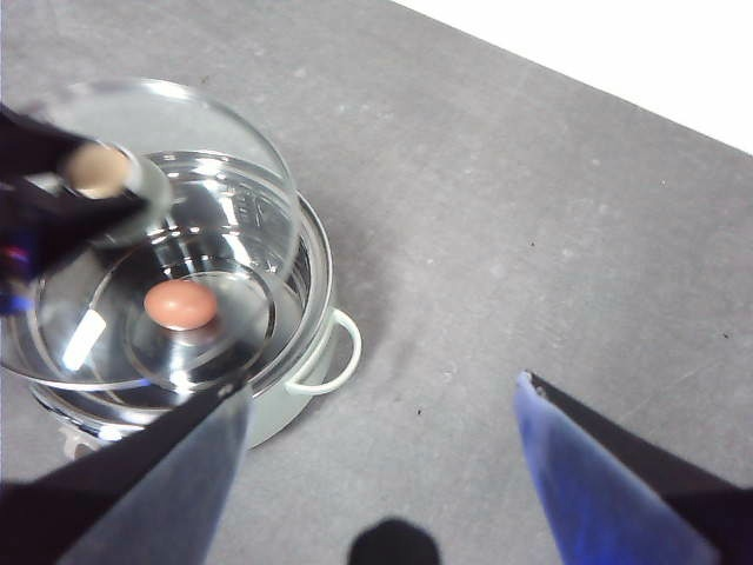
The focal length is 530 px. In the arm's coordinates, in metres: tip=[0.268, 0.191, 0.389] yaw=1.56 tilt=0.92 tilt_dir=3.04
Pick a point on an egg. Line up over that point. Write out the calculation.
Egg: at (179, 305)
Spot straight below the gripper: (327, 536)
Offset right in the image ≈ -0.135 m
Offset up in the image ≈ 0.161 m
Image right, in the arm's axes = (cos(yaw), sin(yaw)) = (cos(1.56), sin(1.56)) = (0.011, 1.000)
Image up, in the arm's axes = (-sin(yaw), cos(yaw)) = (-1.000, 0.011)
Move = offset right · image right + offset up · image up = -0.135 · (0.011, 1.000) + 0.161 · (-1.000, 0.011) = (-0.162, -0.133) m
Goal = tip + move = (0.268, 0.191) + (-0.162, -0.133) = (0.106, 0.058) m
Distance to move = √((-0.162)² + (-0.133)²) = 0.210 m
Lined up to begin with (within 0.02 m)? 0.210 ≥ 0.02, so no
